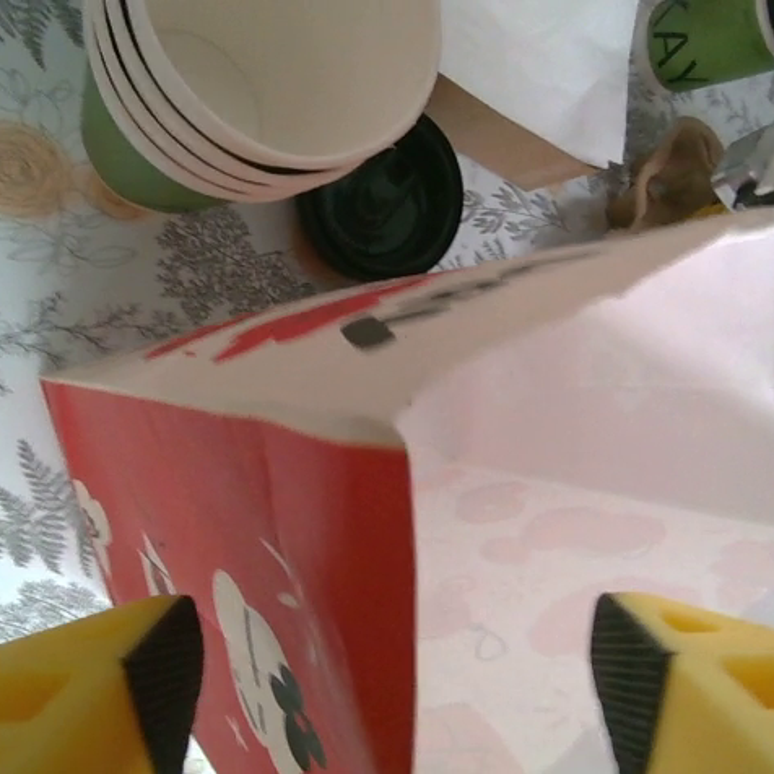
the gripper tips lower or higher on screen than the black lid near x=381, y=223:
lower
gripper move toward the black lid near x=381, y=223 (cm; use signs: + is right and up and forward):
[-0.5, 0.5, 27.2]
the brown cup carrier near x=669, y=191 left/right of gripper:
right
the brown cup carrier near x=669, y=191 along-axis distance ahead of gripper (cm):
39.6
